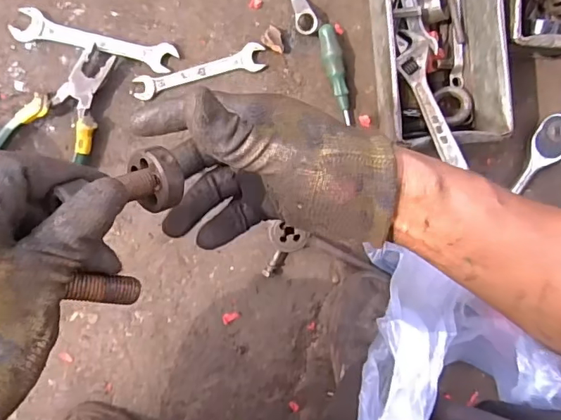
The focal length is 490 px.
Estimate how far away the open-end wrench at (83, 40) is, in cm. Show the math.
Edge pixels: (8, 25), (162, 60)
Actual span parallel to the image plane ≈ 17.6 cm
Apparent span = √((162 − 8)² + (60 − 25)²) = 158 px
Depth = focal length × actual span / apparent span = 490 × 17.6 / 158 = 54.6 cm
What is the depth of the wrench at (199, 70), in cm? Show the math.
Edge pixels: (134, 83), (265, 49)
Actual span parallel to the image plane ≈ 15.6 cm
Apparent span = √((265 − 134)² + (83 − 49)²) = 135 px
Depth = focal length × actual span / apparent span = 490 × 15.6 / 135 = 56.6 cm
